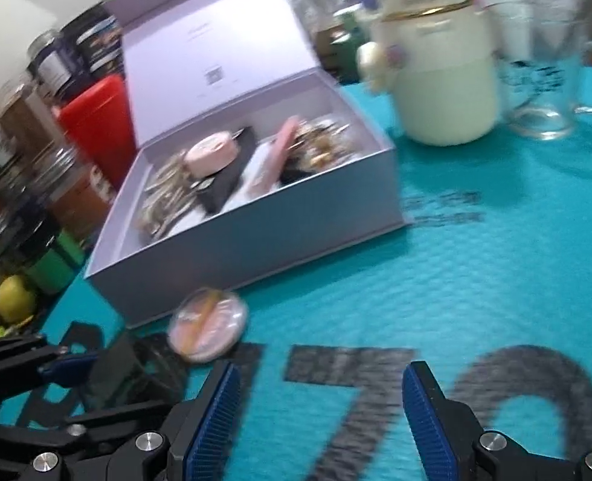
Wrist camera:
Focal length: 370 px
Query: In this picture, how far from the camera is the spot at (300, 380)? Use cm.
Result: 18.3
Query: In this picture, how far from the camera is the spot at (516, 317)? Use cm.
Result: 16.3
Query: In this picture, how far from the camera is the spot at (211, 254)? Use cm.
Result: 23.3
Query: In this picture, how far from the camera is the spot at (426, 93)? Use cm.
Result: 25.4
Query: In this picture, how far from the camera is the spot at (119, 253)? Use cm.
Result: 28.3
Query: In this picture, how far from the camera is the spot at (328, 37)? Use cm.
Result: 51.6
